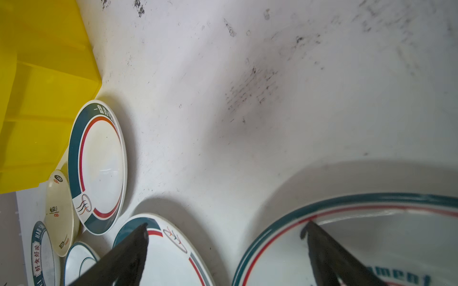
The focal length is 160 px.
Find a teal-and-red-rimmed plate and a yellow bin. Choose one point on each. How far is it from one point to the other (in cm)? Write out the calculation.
Teal-and-red-rimmed plate: at (97, 157), depth ≈ 25.6 cm
Yellow bin: at (50, 76), depth ≈ 20.4 cm
Difference across the image ≈ 10.3 cm
Depth difference = 25.6 - 20.4 = 5.2 cm
Straight-line distance = √(difference across the image² + depth difference²) = √(10.3² + 5.2²) = 11.5 cm
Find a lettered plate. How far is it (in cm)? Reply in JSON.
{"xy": [398, 230], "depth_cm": 8.8}
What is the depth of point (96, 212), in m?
0.250
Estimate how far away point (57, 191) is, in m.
0.345
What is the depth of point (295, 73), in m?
0.114
